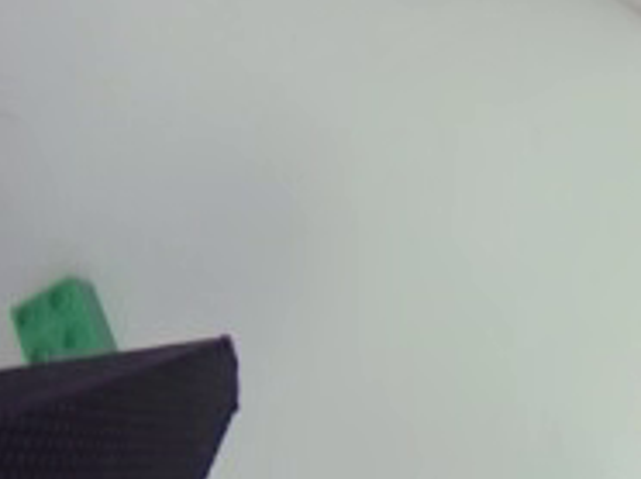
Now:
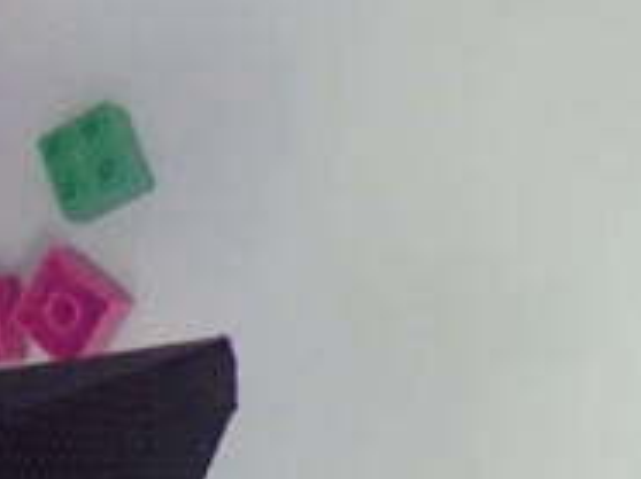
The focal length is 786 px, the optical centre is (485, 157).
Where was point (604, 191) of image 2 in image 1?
[545, 349]
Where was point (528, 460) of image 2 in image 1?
out of view
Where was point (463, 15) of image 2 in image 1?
[401, 187]
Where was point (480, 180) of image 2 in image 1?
[423, 345]
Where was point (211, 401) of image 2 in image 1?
on the gripper
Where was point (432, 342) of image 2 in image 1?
out of view
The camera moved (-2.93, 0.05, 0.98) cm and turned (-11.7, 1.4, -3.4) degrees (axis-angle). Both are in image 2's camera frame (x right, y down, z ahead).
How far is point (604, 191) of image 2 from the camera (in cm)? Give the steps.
Same point in image 1: (545, 349)
Lens distortion: small
Without the rotation = (545, 349) rotated by (11.7, -1.4, 3.4) degrees = (518, 187)
Shift in x = 518 - 604 = -86 px
Pixels from centre = 518 - 485 = 33 px
Depth = (focal length * move right - pixels from centre * move ahead) / shift = (786 * (-2.93) - 33 * 0.98) / (-86) = (-2302.98 - 32.34) / (-86) = -2335.32 / (-86) = 27.2 cm
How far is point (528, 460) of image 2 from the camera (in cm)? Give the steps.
Same point in image 1: out of view, so can't triangulate
Estimated depth ≈ 25.9 cm
